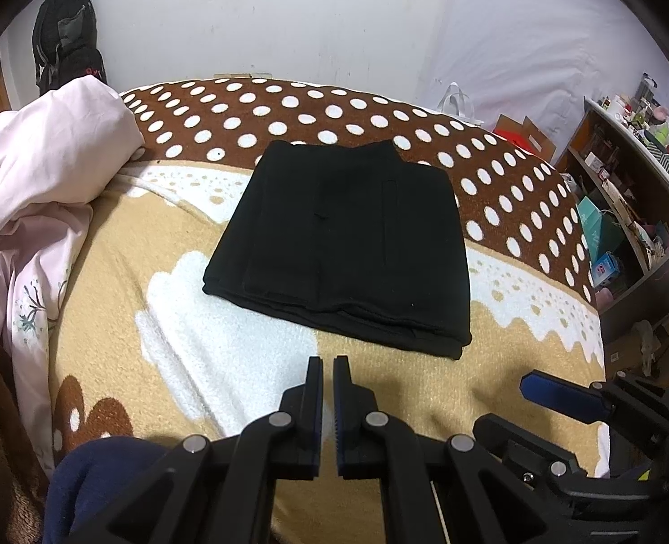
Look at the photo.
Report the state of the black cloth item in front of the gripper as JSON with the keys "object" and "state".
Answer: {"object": "black cloth item", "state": "folded"}
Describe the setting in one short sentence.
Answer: It is a bedroom-like space with a bed covered by a brown, tan and white blanket.
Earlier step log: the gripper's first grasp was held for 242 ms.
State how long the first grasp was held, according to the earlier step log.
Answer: 242 ms
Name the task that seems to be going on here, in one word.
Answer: Folding
Along the viewing direction, how far away is the bed blanket seen at (250, 353) in m? Roughly is fine. Reply in plain English.
Answer: The z-distance from the camera to the bed blanket seen at (250, 353) is 0.20m.
Quick one: depth of the black pants seen at (348, 248) in m? Roughly is fine. Reply in plain English.
Answer: The range from the camera to the black pants seen at (348, 248) is 0.23m.
